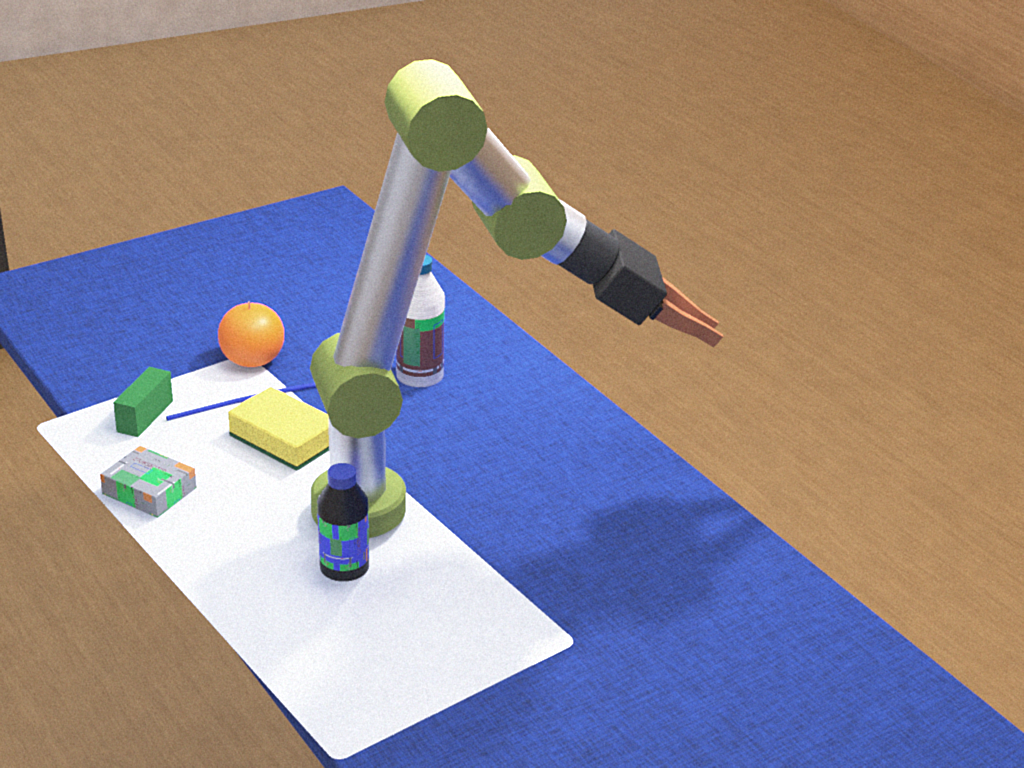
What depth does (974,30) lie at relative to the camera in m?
5.144

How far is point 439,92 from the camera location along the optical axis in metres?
1.661

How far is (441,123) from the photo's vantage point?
65.72 inches

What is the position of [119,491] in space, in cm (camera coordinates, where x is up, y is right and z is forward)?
(-12.2, -44.5, 194.3)

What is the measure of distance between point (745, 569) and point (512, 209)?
0.471 metres

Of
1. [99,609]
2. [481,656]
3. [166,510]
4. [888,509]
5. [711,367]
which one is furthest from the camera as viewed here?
[711,367]

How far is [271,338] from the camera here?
2162 mm

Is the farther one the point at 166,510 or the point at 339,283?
the point at 339,283

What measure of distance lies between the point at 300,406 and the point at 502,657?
1.534 feet

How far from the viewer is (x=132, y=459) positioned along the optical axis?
77.63 inches

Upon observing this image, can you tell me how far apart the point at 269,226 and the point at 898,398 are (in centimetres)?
173.0

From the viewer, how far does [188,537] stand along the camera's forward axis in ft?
6.241

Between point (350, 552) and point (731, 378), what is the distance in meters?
2.076

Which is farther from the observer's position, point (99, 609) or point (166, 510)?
point (99, 609)

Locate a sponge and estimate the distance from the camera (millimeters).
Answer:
(281, 428), 2022 millimeters

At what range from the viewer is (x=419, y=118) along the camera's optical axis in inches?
65.32

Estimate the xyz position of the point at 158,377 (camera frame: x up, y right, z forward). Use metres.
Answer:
(0.008, -0.431, 2.092)

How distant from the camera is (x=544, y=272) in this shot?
4.161 m
